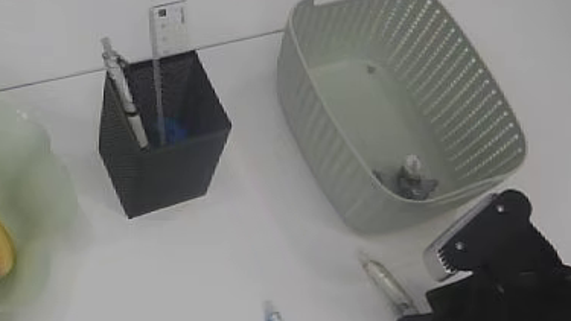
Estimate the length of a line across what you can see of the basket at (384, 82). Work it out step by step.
Actual size ≈ 17.7 cm
Edges: (301, 149), (474, 50)
Size in the image = sqrt((474 - 301)^2 + (149 - 50)^2) = 199 px
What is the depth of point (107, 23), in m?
0.709
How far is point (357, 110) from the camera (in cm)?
72.4
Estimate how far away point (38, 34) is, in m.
0.688
